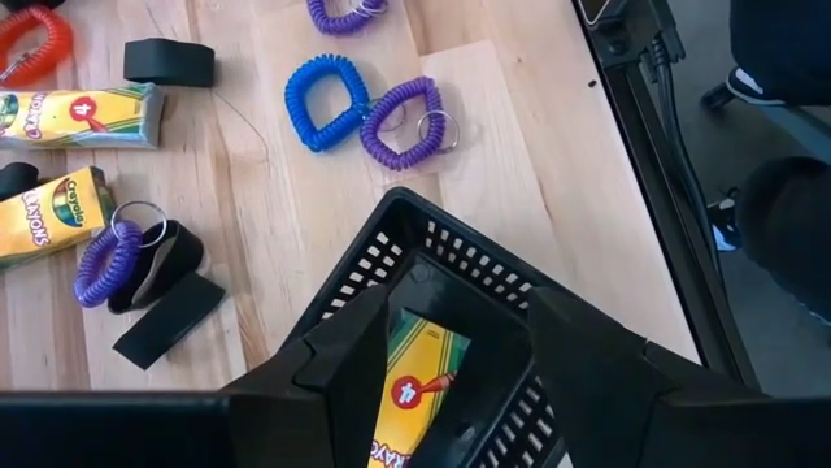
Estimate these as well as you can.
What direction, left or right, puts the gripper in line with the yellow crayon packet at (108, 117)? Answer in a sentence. Relative to my fingers, the yellow crayon packet at (108, 117) is on my left.
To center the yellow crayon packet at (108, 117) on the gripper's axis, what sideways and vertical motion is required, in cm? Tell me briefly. Shift 18cm to the left and 4cm up.
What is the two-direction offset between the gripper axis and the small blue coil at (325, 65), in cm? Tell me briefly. You'd move 6cm to the left and 7cm up.
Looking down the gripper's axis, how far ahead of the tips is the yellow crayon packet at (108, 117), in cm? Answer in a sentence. The approach depth from the fingertips to the yellow crayon packet at (108, 117) is about 14cm.
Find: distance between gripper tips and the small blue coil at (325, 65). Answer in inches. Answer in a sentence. The distance from the fingertips to the small blue coil at (325, 65) is 7in.
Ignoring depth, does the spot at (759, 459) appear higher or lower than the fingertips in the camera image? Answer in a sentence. The spot at (759, 459) is lower in the camera image.
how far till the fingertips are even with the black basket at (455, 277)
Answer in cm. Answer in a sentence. In the gripper's forward direction, the gap from the tips to the black basket at (455, 277) measures 10cm.
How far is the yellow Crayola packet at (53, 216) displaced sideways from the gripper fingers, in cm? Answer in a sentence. The lateral shift required before the jaws line up with the yellow Crayola packet at (53, 216) is 21cm to the left.
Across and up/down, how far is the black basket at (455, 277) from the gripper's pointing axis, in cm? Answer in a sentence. It's 1cm to the right and 4cm down in the gripper's frame.
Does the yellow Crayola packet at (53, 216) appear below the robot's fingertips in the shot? No.
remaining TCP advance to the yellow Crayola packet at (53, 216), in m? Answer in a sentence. The along-axis distance from the fingertips to the yellow Crayola packet at (53, 216) works out to 0.12m.
